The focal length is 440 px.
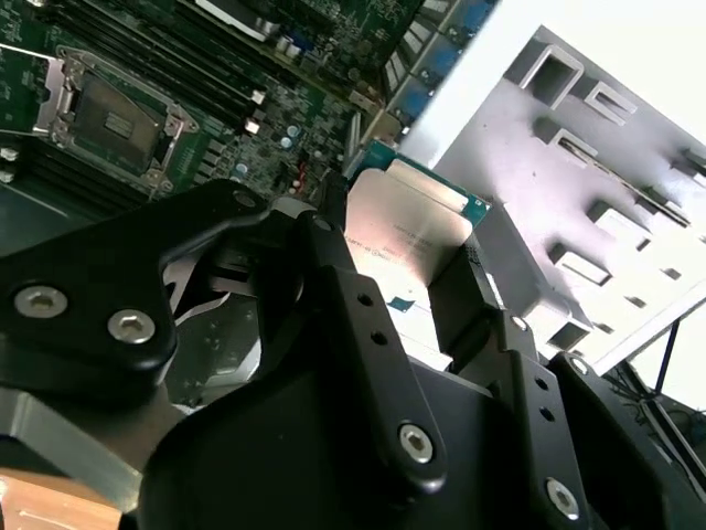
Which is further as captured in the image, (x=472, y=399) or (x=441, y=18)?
(x=441, y=18)

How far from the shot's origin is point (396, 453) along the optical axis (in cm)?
6.1

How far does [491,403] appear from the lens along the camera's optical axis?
0.297ft

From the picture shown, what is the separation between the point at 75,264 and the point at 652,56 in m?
0.370

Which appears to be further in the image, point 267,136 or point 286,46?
point 267,136

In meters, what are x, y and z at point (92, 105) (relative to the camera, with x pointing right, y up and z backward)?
(-0.187, 0.113, -0.310)

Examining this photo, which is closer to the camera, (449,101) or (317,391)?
(317,391)

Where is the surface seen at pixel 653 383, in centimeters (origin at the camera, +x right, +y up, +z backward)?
(99.6, -39.9, -142.5)

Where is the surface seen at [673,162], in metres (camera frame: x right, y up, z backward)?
(0.252, 0.078, -0.339)

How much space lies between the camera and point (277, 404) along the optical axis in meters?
0.068

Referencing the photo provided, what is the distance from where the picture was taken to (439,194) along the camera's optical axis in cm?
14.4

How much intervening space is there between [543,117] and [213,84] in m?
0.240

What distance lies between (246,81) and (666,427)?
55.71 inches

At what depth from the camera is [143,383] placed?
0.063 m

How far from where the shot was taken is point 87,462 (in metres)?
0.060

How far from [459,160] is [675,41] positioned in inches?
6.32

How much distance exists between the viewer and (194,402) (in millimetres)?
267

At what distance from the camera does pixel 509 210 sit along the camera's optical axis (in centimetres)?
36.4

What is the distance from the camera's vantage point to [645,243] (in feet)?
1.197

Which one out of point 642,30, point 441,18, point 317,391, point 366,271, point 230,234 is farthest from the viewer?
point 642,30

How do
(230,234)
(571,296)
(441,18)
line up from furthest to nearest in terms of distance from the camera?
(571,296) > (441,18) > (230,234)

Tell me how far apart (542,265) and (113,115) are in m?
0.371

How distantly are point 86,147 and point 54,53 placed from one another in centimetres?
6.4
